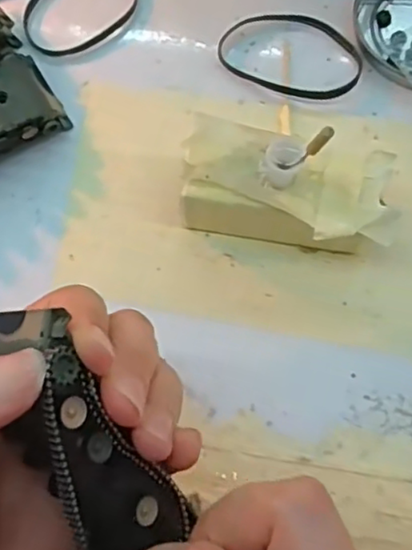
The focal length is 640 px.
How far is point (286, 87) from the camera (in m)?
0.314
